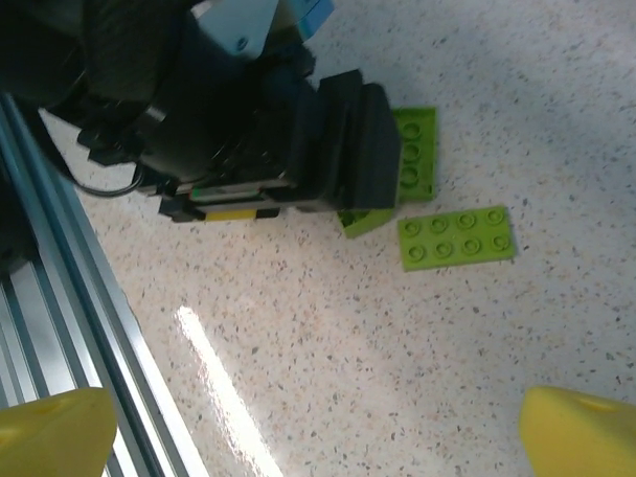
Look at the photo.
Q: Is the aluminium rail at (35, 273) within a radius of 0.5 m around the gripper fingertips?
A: yes
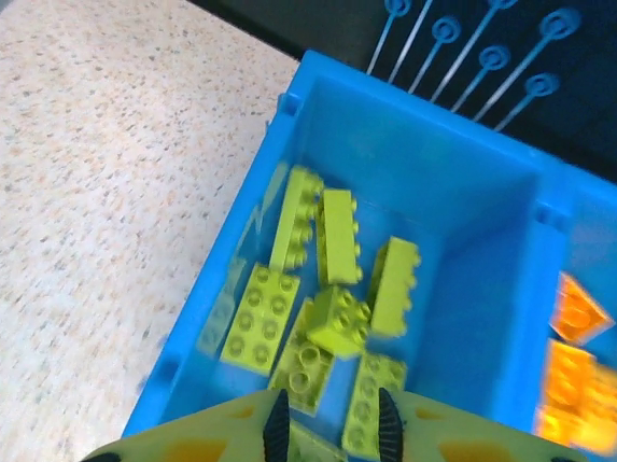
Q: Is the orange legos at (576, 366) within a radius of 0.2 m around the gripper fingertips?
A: no
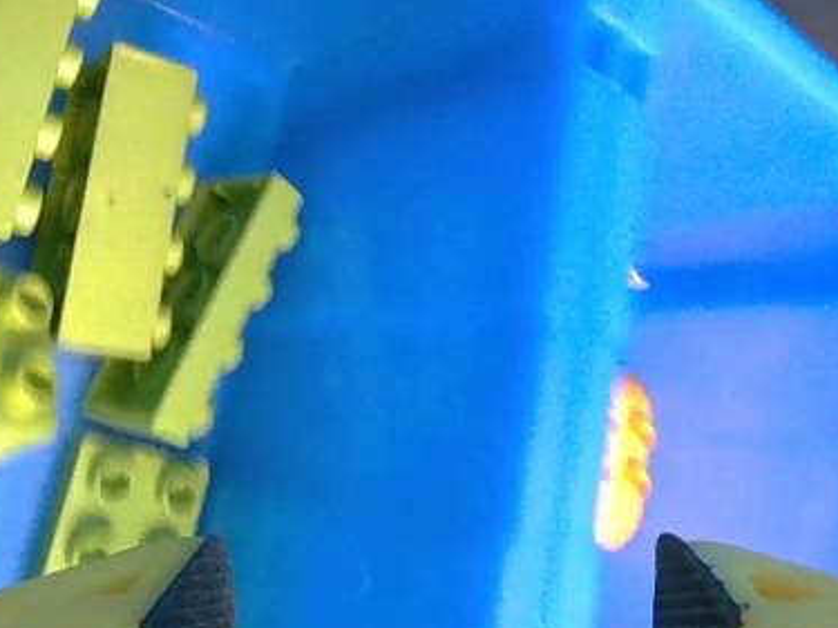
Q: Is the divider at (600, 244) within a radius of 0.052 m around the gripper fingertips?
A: no
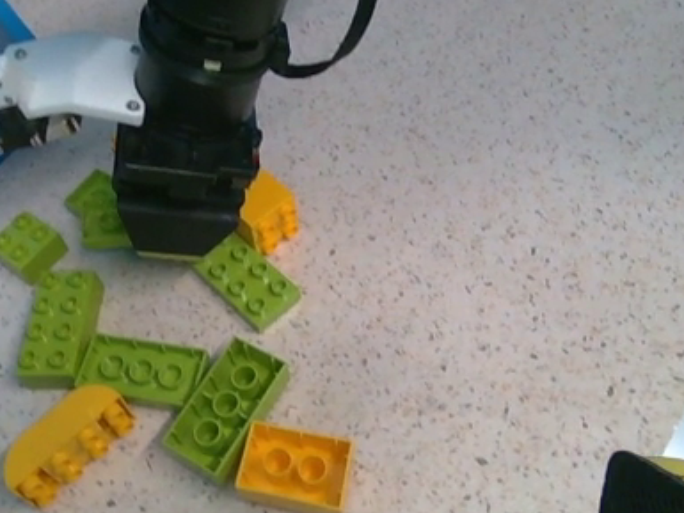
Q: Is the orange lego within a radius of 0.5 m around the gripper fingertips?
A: yes
